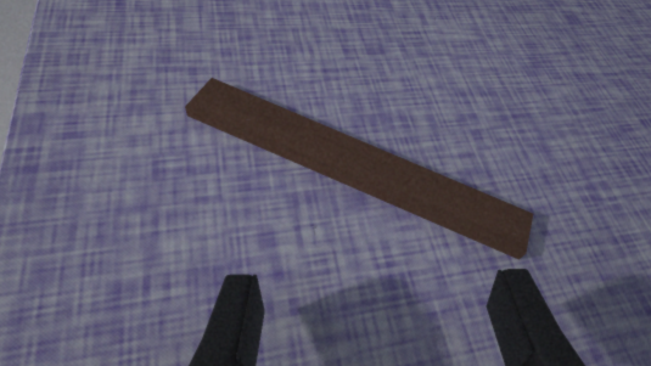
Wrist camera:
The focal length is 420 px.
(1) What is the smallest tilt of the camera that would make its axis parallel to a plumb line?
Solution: Approximately 33 deg
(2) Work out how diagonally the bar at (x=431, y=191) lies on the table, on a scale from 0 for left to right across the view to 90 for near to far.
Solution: Approximately 24 deg
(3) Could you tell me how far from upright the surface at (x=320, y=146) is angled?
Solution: Approximately 90 deg
